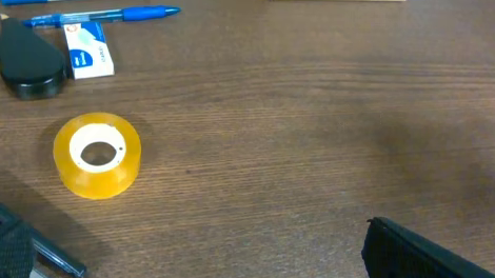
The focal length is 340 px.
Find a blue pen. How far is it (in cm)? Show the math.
Position in the image: (135, 14)
Opposite edges: (23, 22), (180, 10)
Span in pixels = √((180 - 23)² + (22 - 10)²) = 157 px
Physical span ≈ 14.0 cm
Distance = focal length × physical span / span in pixels = 340 × 14.0 / 157 = 30.3 cm
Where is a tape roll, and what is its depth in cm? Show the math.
Position in the image: (95, 181)
Opposite edges: (54, 155), (140, 155)
Span in pixels = 140 - 54 = 86 px
Physical span ≈ 5.3 cm
Distance = focal length × physical span / span in pixels = 340 × 5.3 / 86 = 21.0 cm
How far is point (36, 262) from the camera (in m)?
0.190
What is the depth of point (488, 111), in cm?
33.4
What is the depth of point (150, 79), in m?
0.285
